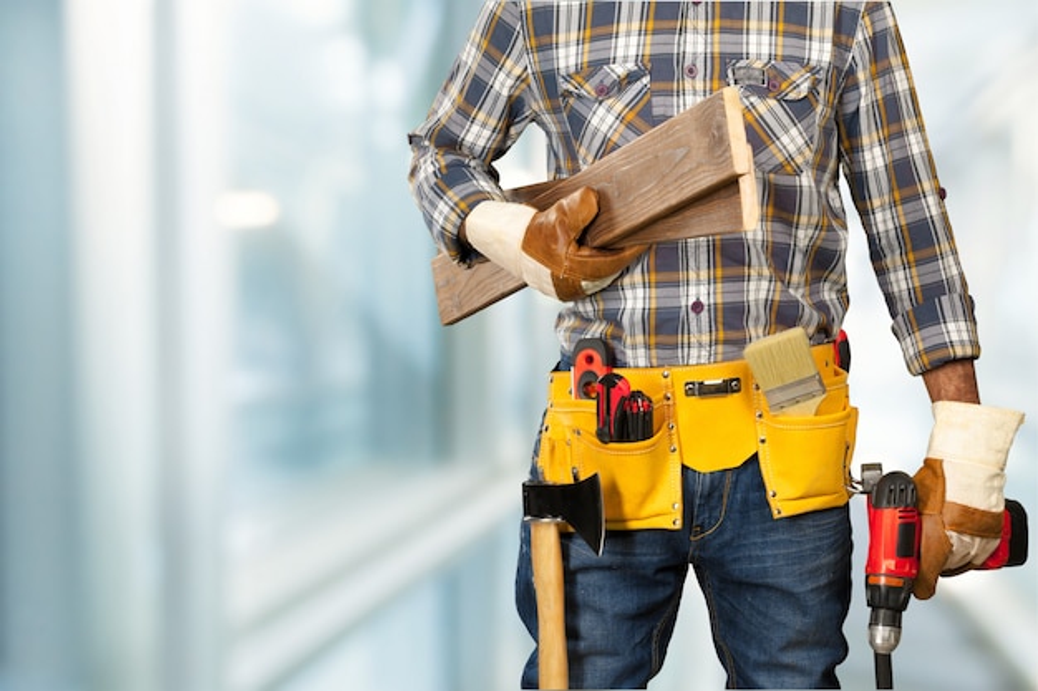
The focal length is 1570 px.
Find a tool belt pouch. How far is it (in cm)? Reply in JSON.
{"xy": [614, 463], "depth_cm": 200.4}
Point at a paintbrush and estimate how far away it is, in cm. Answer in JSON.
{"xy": [786, 373], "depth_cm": 196.2}
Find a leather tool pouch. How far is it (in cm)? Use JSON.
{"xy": [702, 441], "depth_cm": 201.1}
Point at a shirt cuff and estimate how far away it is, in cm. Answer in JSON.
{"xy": [937, 332], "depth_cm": 209.8}
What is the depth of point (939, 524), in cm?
203.3
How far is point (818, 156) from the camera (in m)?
2.06
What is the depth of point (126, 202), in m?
2.56
